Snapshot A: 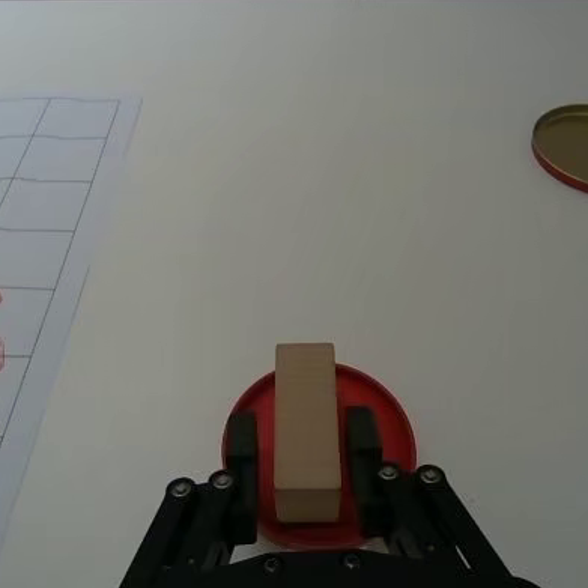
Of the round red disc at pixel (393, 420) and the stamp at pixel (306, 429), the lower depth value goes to the stamp.
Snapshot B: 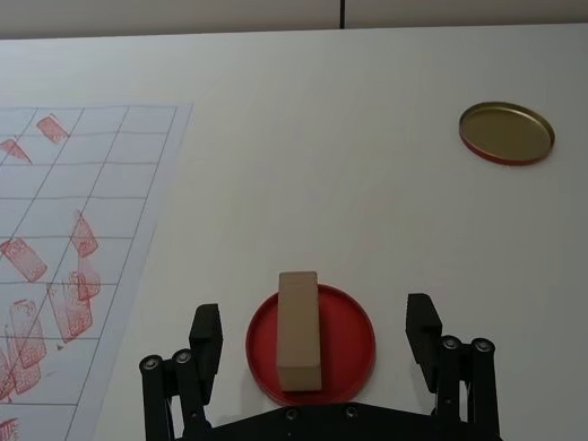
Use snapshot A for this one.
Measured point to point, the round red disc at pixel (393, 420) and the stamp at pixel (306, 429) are 2 in apart.
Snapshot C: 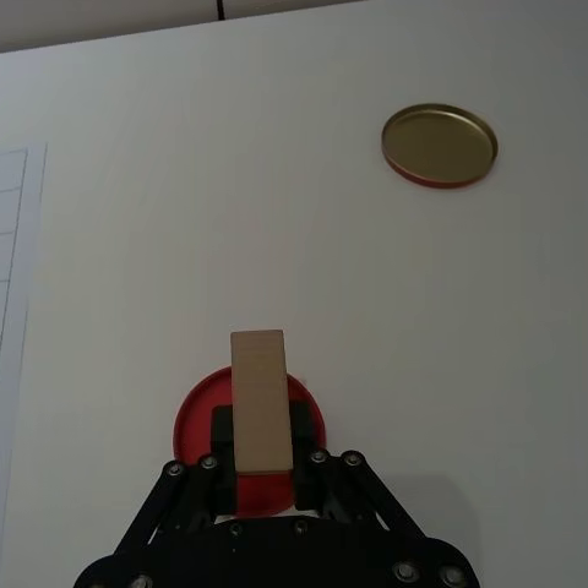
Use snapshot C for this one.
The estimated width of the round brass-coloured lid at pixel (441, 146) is 3 in.
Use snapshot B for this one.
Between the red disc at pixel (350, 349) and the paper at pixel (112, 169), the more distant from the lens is the paper.
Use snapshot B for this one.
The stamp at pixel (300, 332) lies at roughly 8 in from the camera.
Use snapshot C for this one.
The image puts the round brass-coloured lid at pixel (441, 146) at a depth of 12 in.
